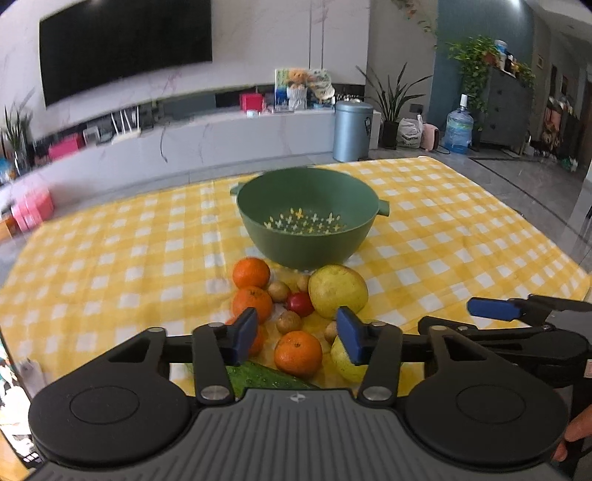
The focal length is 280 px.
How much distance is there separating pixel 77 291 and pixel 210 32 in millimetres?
1695

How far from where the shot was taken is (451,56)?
1.797m

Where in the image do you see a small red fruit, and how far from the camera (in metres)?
(299, 303), 0.303 metres

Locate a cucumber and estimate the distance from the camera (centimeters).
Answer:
[266, 377], 21.6 centimeters

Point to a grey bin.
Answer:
[352,129]

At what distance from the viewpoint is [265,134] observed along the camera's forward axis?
166.9cm

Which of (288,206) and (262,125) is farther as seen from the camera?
(262,125)

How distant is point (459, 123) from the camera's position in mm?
2013

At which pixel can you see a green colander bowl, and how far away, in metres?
[306,218], 0.469 metres

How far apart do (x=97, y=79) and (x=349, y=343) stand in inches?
77.87

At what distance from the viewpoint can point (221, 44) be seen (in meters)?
1.394

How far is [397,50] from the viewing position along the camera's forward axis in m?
1.760

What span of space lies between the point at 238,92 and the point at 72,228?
162.7 cm

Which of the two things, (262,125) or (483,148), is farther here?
(483,148)

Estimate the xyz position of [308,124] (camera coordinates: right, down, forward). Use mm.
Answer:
(74, -821, 1718)

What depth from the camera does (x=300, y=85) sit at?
168.2cm

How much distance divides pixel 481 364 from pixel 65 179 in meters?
2.043

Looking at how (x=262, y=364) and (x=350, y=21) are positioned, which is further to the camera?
(x=350, y=21)

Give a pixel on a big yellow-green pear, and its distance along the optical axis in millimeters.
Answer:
(337, 291), 279 millimeters

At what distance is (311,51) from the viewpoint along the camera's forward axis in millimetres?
1623

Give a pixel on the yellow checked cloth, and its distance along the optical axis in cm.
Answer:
(110,259), 37.9 cm

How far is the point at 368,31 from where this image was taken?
1605 millimetres

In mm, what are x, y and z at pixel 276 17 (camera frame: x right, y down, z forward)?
(-140, -1553, 1388)
